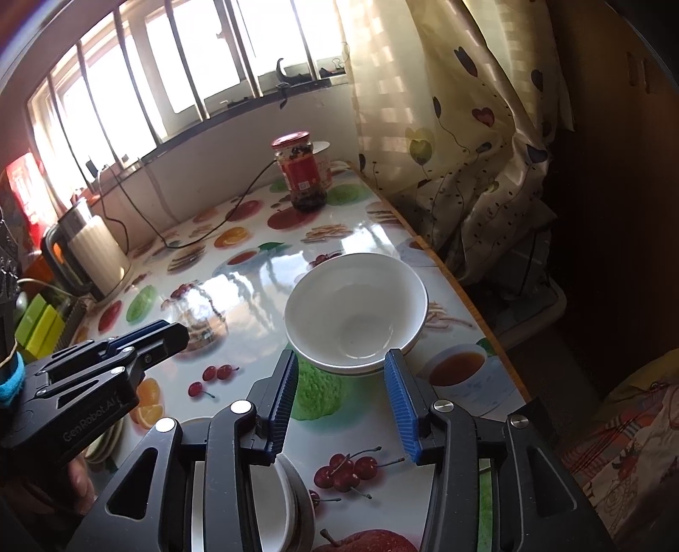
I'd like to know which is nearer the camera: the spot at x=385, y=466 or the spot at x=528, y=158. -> In this photo, of the spot at x=385, y=466 and the spot at x=528, y=158, the one closer to the camera is the spot at x=385, y=466.
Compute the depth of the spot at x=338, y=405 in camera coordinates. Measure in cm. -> Along the camera's viewing axis, the spot at x=338, y=405 is 20.1 centimetres out.
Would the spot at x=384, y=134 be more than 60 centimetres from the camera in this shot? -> no
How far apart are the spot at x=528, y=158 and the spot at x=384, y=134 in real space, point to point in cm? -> The spot at x=528, y=158 and the spot at x=384, y=134 sit about 28.8 centimetres from each other.
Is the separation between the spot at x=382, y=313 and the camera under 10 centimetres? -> no
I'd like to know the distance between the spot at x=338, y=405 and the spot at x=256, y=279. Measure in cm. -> The spot at x=338, y=405 and the spot at x=256, y=279 sit about 21.3 centimetres from each other.
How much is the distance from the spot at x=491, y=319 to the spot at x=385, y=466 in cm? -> Measured point to point, the spot at x=491, y=319 and the spot at x=385, y=466 are 52.1 centimetres apart.
